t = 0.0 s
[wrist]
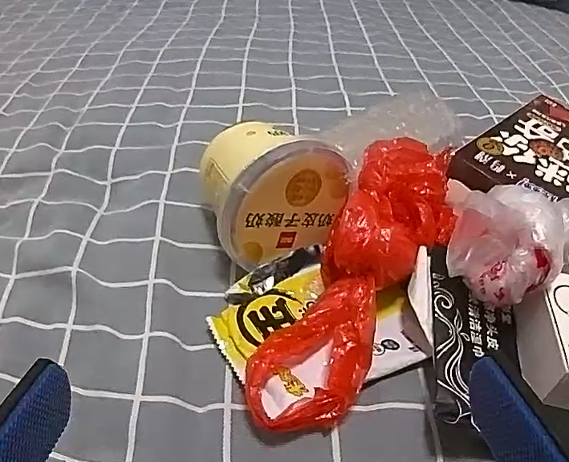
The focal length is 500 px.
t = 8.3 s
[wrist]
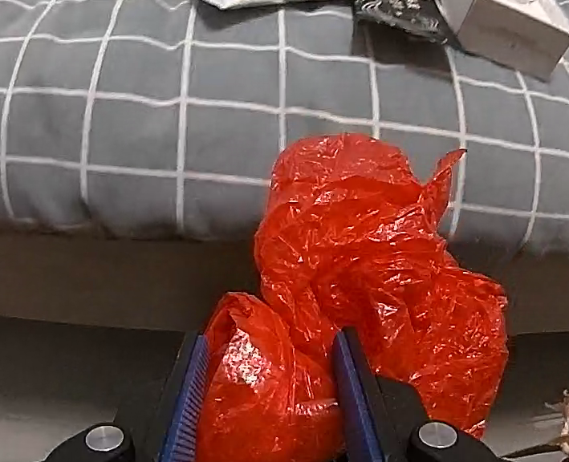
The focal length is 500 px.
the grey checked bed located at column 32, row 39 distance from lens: 23.5 cm
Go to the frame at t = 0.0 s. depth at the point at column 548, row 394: 20.3 cm
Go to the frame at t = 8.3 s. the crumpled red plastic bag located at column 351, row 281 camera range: 11.6 cm
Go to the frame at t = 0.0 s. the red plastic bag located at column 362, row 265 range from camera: 24.0 cm
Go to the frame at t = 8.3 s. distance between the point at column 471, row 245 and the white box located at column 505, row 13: 13.6 cm
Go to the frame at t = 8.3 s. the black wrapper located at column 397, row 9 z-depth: 27.4 cm
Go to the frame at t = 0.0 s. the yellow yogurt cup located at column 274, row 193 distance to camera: 26.4 cm
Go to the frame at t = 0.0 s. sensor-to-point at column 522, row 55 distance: 61.8 cm
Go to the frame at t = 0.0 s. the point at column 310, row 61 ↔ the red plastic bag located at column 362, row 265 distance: 36.0 cm
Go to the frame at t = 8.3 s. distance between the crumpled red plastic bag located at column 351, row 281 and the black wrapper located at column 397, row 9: 22.2 cm
